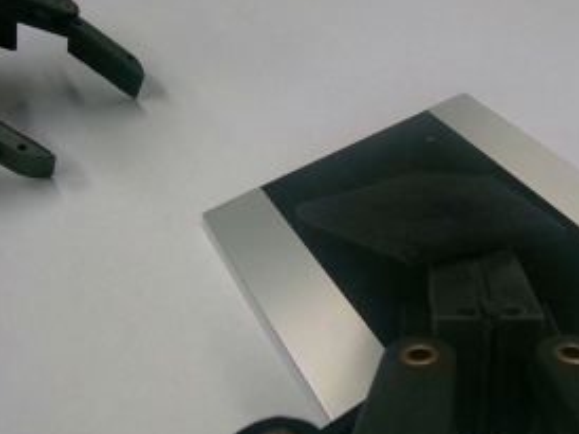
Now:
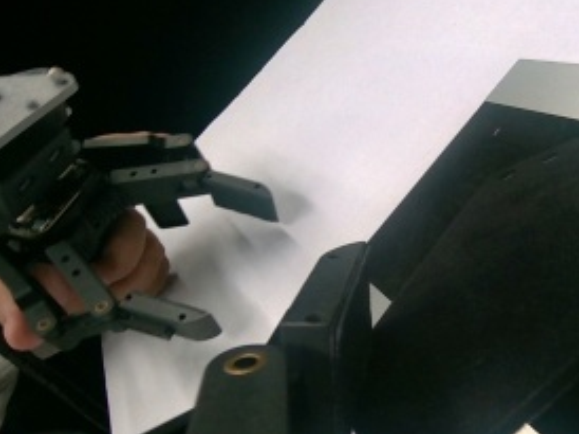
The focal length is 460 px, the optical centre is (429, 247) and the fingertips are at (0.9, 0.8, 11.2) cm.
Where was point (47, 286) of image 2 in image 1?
out of view
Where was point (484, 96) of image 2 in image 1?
[427, 106]
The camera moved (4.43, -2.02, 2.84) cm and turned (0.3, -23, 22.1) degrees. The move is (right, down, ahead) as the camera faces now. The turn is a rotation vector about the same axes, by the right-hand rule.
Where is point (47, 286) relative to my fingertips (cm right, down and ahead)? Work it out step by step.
Same point in image 1: out of view, so can't triangulate
Depth ≈ 22.1 cm
Right of the camera = (x − centre x) × depth / focal length = (47 − 429) × 22.1 / 460 = -18.4 cm
Down from the camera = (y − centre y) × depth / focal length = (286 − 247) × 22.1 / 460 = 1.9 cm
From the fingertips = (right, down, depth) − fingertips = (-18.4, 1.9, 22.1) − (0.9, 0.8, 11.2) = (-19.3, 1.1, 10.9) cm
Would closing now pinch that exact spot? no
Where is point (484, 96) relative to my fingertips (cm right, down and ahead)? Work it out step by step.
Same point in image 1: (427, 106)
Lens distortion: small
With the camera's turn undone = (427, 106) rotated by (-0.3, 23, -22.1) degrees = (558, 76)
Parallax in x = 558 − 484 = 74 px
Pixels from centre = 558 − 429 = 129 px
Depth = (focal length × move right − pixels from centre × move ahead) / parallax = (460 × 4.43 − 129 × 2.84) / 74 = (2037.8 − 366.36) / 74 = 1671.44 / 74 = 22.6 cm
Right of the camera = (x − centre x) × depth / focal length = (484 − 429) × 22.6 / 460 = 2.7 cm
Down from the camera = (y − centre y) × depth / focal length = (96 − 247) × 22.6 / 460 = -7.4 cm
From the fingertips = (right, down, depth) − fingertips = (2.7, -7.4, 22.6) − (0.9, 0.8, 11.2) = (1.8, -8.2, 11.4) cm
Would closing now pinch that exact spot? no
